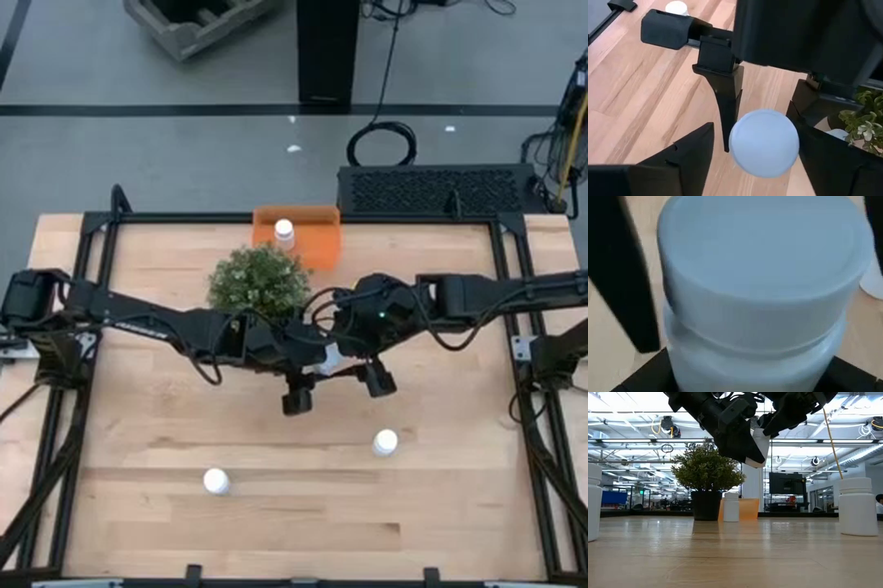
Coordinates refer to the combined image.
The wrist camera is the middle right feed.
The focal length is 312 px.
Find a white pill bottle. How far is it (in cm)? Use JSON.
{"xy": [756, 295], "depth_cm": 4.2}
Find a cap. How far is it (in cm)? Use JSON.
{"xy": [766, 237], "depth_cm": 5.0}
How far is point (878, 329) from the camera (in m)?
0.235
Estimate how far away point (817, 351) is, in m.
0.057
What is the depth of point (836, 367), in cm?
8.2
